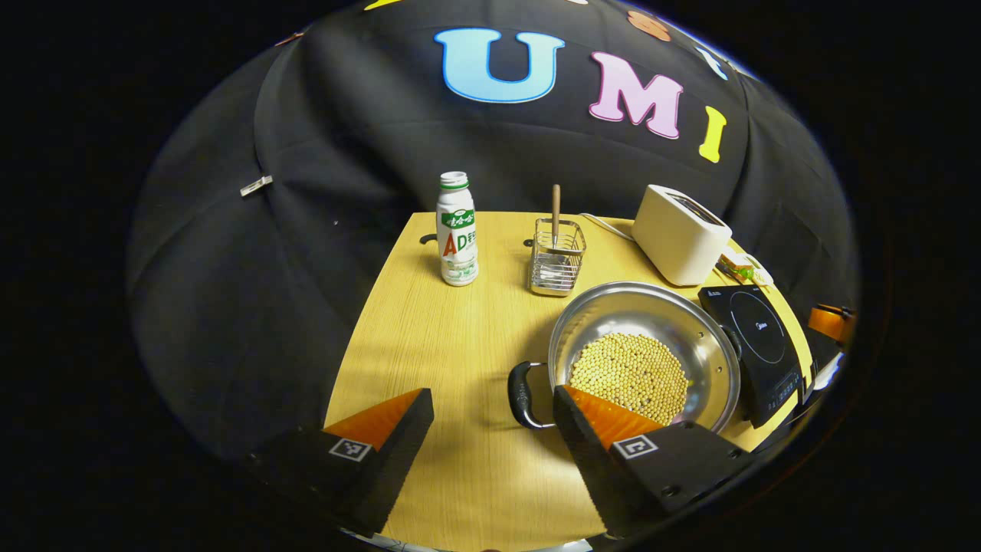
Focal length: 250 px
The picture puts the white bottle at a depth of 308 mm.
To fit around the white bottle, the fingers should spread 52 mm.
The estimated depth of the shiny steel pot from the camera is 318 mm.
